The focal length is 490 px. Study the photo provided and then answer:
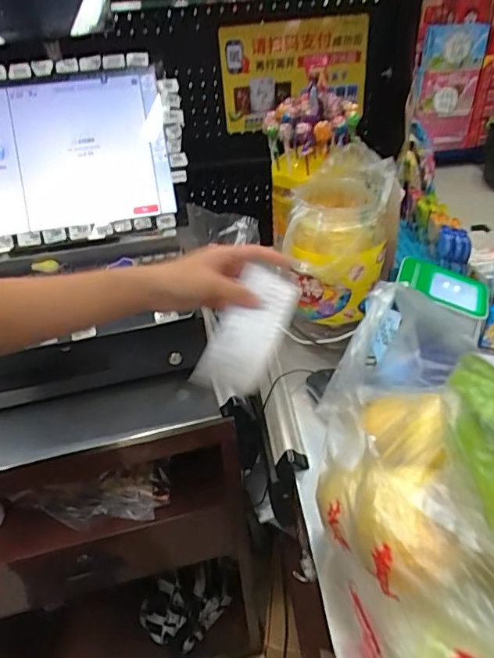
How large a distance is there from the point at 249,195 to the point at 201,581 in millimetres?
935

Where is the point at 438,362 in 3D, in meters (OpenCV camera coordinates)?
(0.192, 0.033, 0.492)

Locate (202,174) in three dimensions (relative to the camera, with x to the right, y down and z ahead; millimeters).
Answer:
(-109, -382, 1217)

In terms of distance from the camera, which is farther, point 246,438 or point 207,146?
point 207,146

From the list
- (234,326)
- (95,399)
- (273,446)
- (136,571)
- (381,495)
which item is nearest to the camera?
(381,495)

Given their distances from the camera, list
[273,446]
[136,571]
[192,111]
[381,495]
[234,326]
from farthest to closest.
1. [192,111]
2. [136,571]
3. [273,446]
4. [234,326]
5. [381,495]

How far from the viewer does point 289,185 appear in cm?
82.1

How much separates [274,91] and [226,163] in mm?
193

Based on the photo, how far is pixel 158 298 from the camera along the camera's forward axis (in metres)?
0.480

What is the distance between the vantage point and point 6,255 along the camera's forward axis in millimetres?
757

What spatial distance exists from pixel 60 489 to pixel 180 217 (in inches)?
18.52

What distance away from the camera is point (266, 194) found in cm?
116.9

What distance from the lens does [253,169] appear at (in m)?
1.128

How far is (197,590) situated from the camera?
3.842ft

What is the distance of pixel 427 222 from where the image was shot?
878 mm

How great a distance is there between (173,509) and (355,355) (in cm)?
50.8

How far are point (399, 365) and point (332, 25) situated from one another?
38.84 inches

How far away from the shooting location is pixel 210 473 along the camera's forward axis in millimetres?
792

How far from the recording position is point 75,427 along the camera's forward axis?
0.688 m

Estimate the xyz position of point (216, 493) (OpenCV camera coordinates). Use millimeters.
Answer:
(-50, 265, 790)

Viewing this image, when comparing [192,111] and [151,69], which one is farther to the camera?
[192,111]

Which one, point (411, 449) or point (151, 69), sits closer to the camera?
point (411, 449)

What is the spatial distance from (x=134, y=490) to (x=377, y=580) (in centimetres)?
51.3
